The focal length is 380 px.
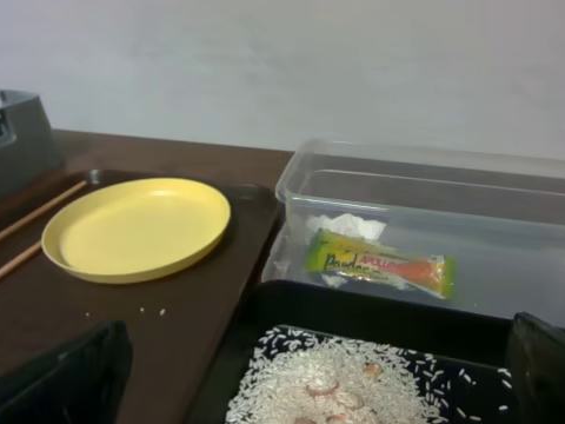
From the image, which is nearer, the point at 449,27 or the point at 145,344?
the point at 145,344

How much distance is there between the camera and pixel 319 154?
375 millimetres

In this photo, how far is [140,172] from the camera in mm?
543

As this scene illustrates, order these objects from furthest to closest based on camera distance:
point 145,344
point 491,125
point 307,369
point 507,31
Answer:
point 491,125, point 507,31, point 145,344, point 307,369

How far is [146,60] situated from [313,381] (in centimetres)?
55.2

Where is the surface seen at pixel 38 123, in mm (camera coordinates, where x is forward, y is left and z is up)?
(554, 339, 124)

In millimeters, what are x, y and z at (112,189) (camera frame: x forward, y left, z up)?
(474, 203, 28)

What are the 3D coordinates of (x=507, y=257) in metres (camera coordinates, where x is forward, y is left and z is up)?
(0.373, -0.231, -0.046)

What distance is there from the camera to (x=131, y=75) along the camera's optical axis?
25.02 inches

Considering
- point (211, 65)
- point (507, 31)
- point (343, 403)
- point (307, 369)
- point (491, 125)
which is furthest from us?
point (211, 65)

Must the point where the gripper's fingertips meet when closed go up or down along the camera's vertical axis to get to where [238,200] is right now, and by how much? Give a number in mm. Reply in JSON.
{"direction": "up", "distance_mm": 48}

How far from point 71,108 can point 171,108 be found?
195 millimetres

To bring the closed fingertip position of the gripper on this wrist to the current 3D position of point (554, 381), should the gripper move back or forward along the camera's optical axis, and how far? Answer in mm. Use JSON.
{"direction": "back", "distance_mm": 26}

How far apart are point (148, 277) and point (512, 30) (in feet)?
1.70

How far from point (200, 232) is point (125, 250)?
7.5 cm

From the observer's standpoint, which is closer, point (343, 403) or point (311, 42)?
point (343, 403)

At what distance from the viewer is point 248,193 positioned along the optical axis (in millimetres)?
489

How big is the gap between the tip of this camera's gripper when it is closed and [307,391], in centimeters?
17.9

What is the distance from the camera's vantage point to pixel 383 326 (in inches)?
11.29

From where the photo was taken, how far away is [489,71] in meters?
0.49

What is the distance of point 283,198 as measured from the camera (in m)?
0.32

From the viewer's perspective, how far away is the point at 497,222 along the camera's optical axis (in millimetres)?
369

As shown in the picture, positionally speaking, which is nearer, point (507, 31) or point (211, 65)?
point (507, 31)

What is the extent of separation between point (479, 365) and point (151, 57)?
60.3 cm

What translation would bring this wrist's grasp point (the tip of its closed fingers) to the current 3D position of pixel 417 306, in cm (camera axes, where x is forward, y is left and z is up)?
(17.8, -9.2, -3.5)

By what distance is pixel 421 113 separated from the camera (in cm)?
54.3

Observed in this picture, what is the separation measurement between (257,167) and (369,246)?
27.2cm
